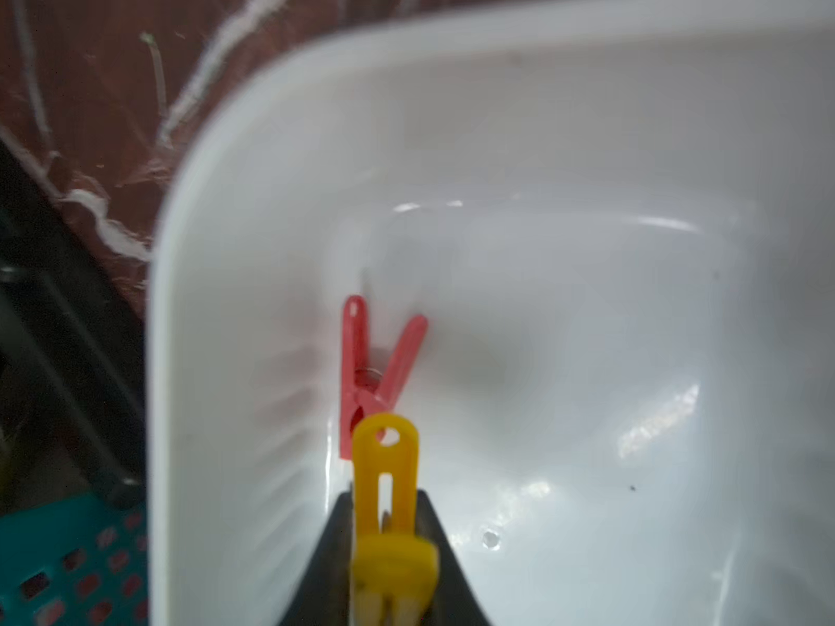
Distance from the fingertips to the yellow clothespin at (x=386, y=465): 2.4 centimetres.
